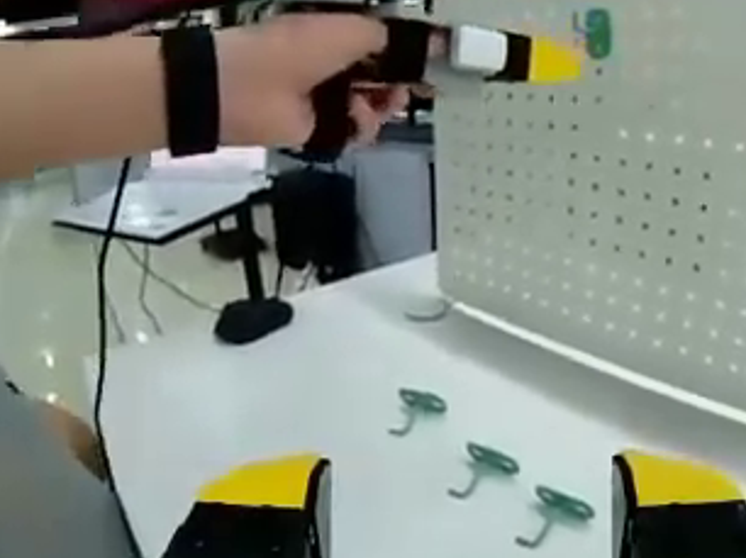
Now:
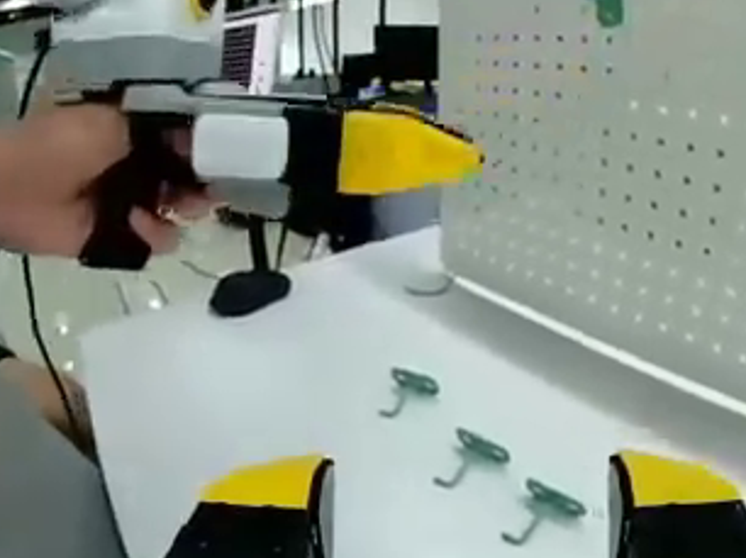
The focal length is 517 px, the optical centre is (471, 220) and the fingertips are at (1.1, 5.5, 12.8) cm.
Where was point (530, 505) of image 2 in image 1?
[541, 511]
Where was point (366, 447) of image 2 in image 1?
[379, 462]
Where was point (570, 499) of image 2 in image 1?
[579, 502]
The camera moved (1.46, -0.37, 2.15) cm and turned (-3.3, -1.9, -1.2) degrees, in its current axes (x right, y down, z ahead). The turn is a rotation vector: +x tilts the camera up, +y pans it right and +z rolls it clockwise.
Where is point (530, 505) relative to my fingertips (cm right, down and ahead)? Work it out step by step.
In image 1: (541, 511)
Lens distortion: too large to triangulate
Estimated depth: about 29.4 cm
Right of the camera: about 3.8 cm
Down from the camera: about 18.3 cm
From the fingertips = (right, down, depth) - fingertips = (3.8, 18.3, 29.4) - (1.1, 5.5, 12.8) = (2.7, 12.8, 16.6) cm
Between the fingers? no
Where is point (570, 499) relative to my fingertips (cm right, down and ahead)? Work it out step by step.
In image 1: (579, 502)
Lens distortion: too large to triangulate
Estimated depth: about 27.8 cm
Right of the camera: about 6.1 cm
Down from the camera: about 17.0 cm
From the fingertips = (right, down, depth) - fingertips = (6.1, 17.0, 27.8) - (1.1, 5.5, 12.8) = (5.0, 11.5, 15.0) cm
Between the fingers? no
